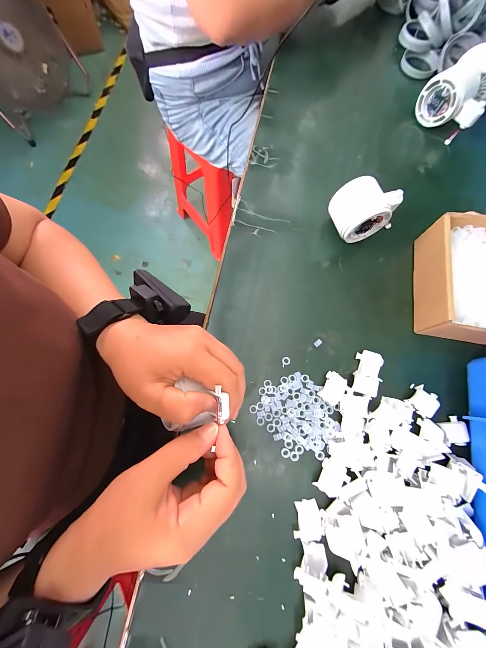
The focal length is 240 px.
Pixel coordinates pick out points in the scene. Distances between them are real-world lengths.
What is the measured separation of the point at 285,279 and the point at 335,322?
0.265 ft

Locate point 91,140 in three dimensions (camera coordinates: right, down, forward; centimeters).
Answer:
(-78.4, -94.7, 129.2)

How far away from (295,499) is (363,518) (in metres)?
0.06

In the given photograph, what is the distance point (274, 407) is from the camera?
0.26 metres

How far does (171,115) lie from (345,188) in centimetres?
58.0

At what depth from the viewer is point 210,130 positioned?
0.61 metres

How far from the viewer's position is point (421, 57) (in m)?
0.42

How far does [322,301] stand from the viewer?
0.30 meters

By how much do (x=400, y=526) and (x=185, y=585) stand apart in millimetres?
209

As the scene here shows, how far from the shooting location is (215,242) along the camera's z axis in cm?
106.1

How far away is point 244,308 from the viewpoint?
0.30m

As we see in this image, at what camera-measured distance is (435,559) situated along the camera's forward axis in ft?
0.70

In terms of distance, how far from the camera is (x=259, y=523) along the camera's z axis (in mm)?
236

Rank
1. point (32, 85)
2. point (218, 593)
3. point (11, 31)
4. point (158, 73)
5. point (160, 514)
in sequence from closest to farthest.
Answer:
point (160, 514) < point (218, 593) < point (158, 73) < point (11, 31) < point (32, 85)

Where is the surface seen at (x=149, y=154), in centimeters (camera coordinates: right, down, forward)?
(-49.0, -88.6, 130.4)

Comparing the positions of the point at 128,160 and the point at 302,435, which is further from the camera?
the point at 128,160

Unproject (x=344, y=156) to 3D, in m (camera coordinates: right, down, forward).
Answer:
(0.149, -0.245, 0.366)

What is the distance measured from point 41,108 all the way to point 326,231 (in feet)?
5.64

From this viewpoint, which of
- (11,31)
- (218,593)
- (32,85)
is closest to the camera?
(218,593)

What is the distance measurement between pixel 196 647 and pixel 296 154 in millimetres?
572

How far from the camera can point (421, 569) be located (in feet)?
0.70

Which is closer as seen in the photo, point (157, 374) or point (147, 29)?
point (157, 374)

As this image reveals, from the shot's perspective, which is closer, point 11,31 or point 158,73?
point 158,73
